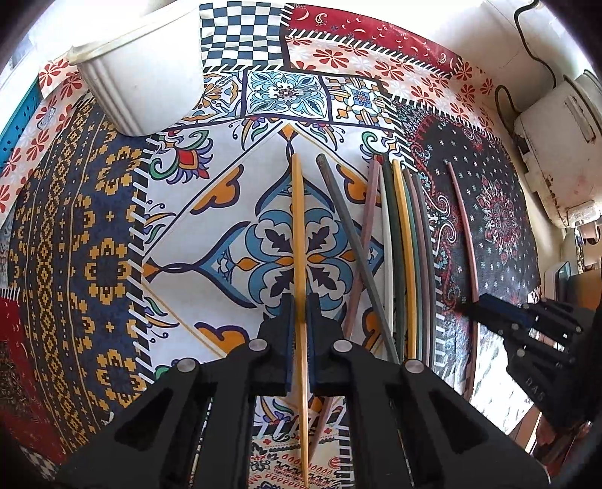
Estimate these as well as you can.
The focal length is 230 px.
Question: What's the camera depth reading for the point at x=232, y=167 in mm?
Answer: 138 mm

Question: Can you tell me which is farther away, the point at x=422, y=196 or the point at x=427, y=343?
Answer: the point at x=422, y=196

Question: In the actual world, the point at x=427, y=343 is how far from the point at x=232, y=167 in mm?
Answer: 179 mm

